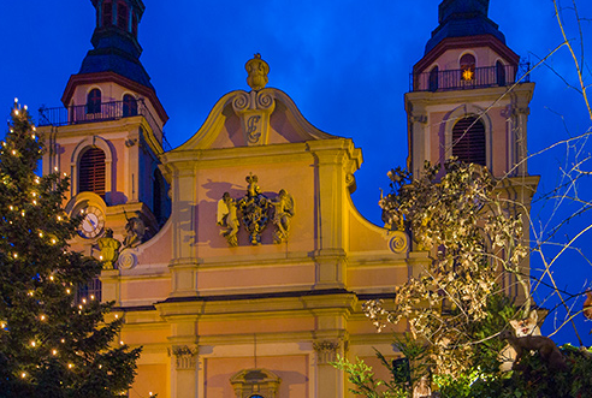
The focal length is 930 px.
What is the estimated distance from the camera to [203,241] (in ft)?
88.1

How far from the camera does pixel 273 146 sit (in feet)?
87.4

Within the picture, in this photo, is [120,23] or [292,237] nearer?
[292,237]

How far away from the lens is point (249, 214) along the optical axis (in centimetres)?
2636

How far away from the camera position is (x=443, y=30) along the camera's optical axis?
108 feet

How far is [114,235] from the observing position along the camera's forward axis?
31920 millimetres

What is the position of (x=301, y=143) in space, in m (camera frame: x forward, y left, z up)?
(26.49, -0.16, 1.58)

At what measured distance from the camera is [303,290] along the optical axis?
83.9 feet

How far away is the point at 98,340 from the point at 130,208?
14.7 m

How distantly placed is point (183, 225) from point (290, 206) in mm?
3244

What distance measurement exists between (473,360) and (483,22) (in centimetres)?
2493

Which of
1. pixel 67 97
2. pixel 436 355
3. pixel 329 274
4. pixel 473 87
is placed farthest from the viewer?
pixel 67 97

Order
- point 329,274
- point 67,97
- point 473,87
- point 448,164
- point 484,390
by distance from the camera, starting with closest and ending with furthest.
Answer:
point 484,390, point 448,164, point 329,274, point 473,87, point 67,97

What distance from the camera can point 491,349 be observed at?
28.0ft

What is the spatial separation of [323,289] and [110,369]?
361 inches

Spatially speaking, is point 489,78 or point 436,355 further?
point 489,78

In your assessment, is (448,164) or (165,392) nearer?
(448,164)

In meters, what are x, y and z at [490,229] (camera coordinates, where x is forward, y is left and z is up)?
(11.48, -2.43, -0.37)

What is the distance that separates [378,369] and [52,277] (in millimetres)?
10821

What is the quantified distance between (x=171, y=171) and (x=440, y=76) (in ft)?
32.8

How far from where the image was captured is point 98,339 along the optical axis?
694 inches

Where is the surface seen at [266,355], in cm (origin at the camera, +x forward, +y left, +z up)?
(2559, 80, -430)

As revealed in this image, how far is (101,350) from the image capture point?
18321 millimetres
